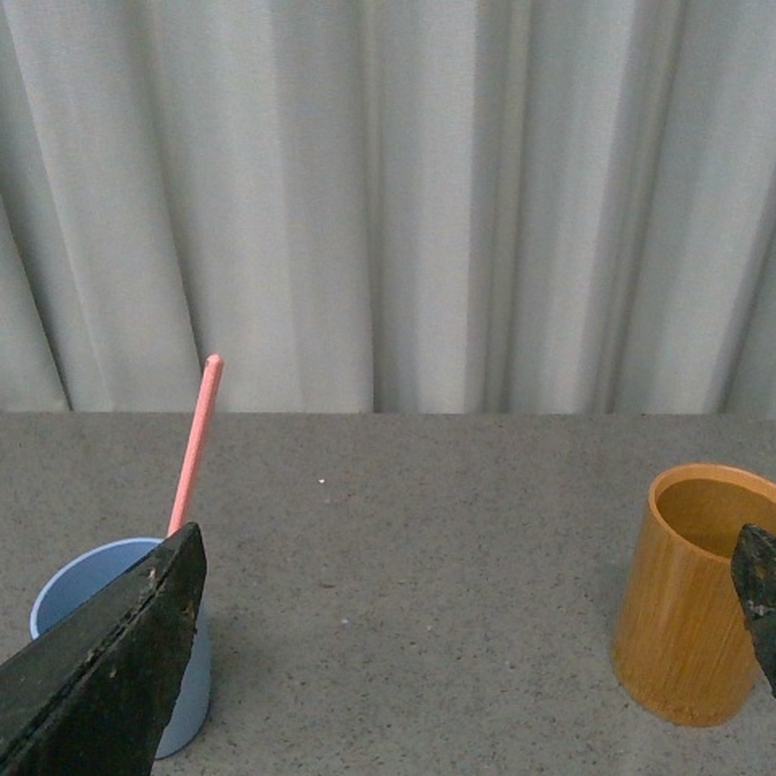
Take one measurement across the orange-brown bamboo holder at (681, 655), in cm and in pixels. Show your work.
True size ≈ 15.0 cm
Opposite edges: (645, 707), (753, 474)
Apparent size = sqrt((753 - 645)^2 + (707 - 474)^2) = 257 px
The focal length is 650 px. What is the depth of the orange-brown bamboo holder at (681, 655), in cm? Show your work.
Distance = focal length * true size / apparent size = 650 * 15.0 / 257 = 37.9 cm
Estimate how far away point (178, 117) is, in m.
0.540
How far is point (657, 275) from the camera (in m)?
0.635
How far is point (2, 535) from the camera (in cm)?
50.5
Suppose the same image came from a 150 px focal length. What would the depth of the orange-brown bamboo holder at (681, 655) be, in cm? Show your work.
Distance = focal length * true size / apparent size = 150 * 15.0 / 257 = 8.8 cm
